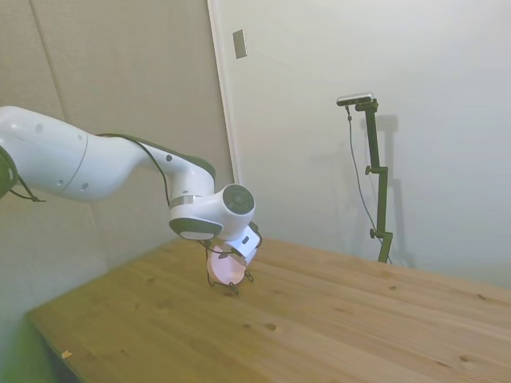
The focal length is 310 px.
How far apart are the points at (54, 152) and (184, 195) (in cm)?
25.9
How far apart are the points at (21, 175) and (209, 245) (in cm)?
53.2
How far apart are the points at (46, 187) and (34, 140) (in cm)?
6.9
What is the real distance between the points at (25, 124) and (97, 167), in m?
0.102
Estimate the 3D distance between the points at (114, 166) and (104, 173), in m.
0.021
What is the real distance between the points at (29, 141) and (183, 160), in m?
0.292
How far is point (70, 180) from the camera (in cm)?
46.0
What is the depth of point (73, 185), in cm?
45.8
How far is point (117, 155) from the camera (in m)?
0.508
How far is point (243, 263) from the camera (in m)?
0.805
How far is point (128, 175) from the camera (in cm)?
53.4
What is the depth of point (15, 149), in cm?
39.8
